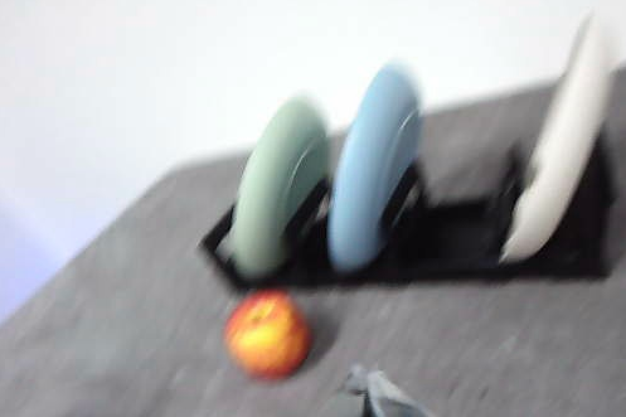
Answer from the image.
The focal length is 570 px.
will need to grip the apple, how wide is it 75 mm
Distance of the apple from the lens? 470 mm
